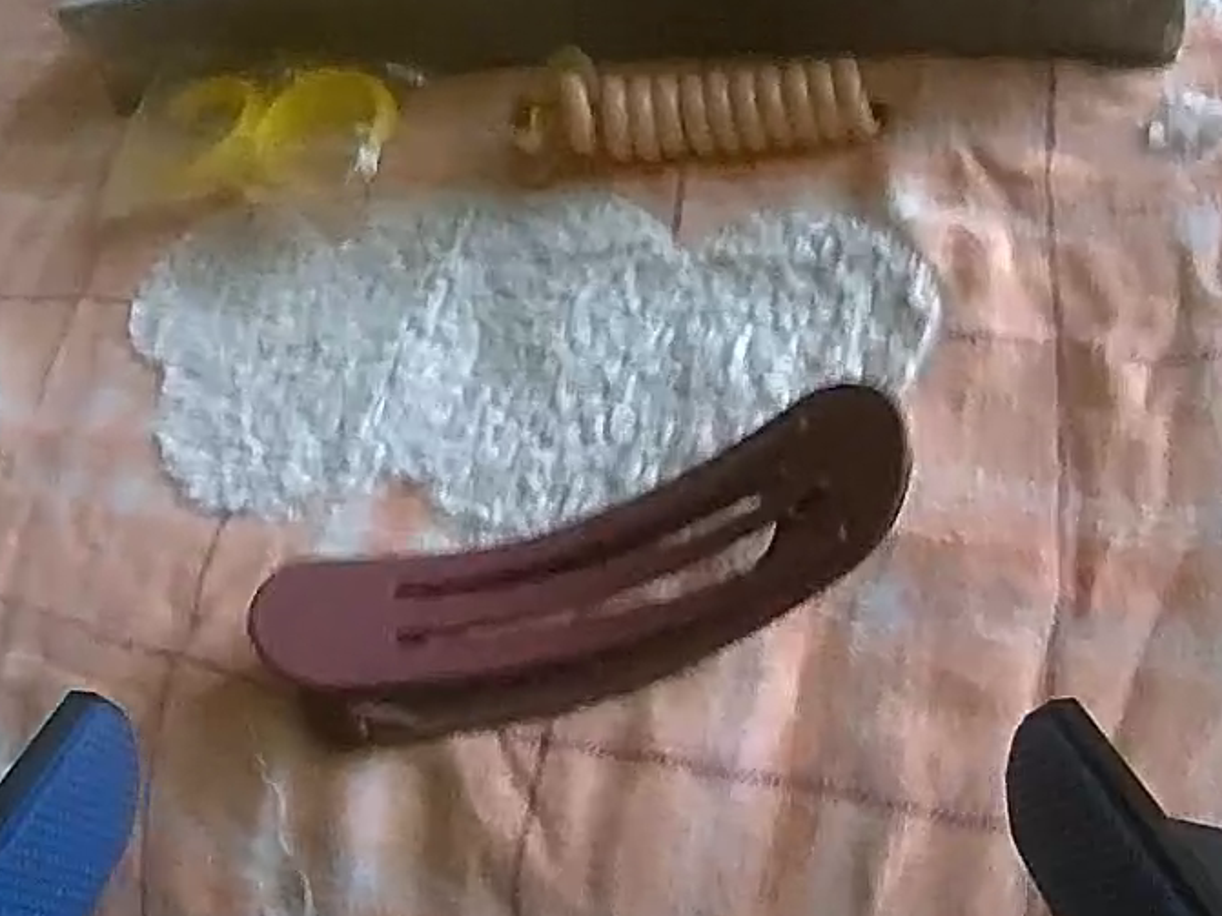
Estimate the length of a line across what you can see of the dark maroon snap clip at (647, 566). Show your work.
Actual size ~ 10.0 cm
Endpoints: (280, 687), (910, 480)
Apparent size = sqrt((910 - 280)**2 + (687 - 480)**2) = 663 px
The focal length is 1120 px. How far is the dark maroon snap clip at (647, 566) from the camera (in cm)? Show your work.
Depth = focal length * actual size / apparent size = 1120 * 10.0 / 663 = 16.9 cm
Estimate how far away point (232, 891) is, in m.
0.177
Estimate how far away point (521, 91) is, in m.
0.257
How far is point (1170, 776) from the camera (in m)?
0.135
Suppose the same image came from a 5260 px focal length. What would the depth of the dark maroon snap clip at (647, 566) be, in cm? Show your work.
Depth = focal length * actual size / apparent size = 5260 * 10.0 / 663 = 79.3 cm
